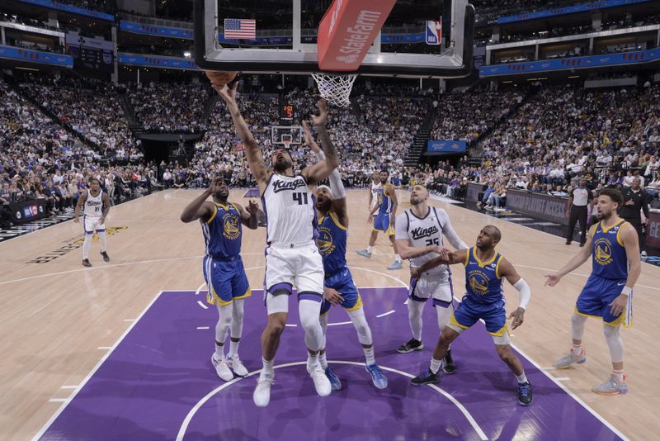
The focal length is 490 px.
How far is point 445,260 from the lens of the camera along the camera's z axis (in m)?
4.53

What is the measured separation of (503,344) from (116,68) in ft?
135

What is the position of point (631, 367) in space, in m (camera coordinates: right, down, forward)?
(3.37, 1.64, 5.46)

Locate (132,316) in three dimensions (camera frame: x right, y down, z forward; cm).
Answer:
(-287, 139, 709)

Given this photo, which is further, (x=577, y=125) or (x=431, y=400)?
(x=577, y=125)

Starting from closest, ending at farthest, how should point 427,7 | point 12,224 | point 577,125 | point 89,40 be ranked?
point 427,7 < point 12,224 < point 577,125 < point 89,40

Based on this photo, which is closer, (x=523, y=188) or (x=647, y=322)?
(x=647, y=322)

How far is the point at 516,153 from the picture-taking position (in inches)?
1130

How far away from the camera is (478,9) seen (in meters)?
36.7

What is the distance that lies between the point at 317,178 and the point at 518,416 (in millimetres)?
2774

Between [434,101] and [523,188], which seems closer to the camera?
[523,188]

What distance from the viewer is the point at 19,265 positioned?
1032 cm

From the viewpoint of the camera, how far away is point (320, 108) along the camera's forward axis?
13.0 feet

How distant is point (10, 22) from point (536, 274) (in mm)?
36450

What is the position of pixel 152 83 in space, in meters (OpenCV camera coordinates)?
(-14.49, -11.13, 39.84)

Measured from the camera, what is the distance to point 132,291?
841cm

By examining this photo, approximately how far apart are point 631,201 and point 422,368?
24.0 ft

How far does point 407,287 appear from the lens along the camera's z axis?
8633 millimetres

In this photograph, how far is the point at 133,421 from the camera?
167 inches

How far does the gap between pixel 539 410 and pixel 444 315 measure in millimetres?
1255

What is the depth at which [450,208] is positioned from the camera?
20.9 meters

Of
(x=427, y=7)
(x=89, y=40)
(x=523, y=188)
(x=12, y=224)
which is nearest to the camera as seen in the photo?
(x=427, y=7)

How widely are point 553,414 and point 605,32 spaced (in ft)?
118
